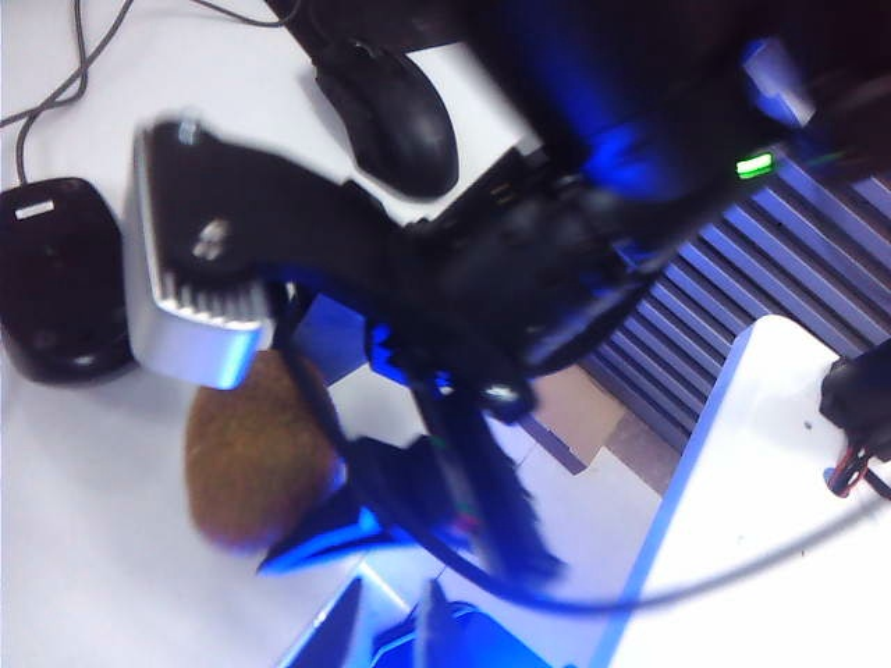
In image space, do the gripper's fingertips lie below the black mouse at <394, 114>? Yes.
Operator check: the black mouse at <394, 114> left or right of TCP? Left.
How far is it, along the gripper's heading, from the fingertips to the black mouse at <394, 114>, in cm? 31.1cm.
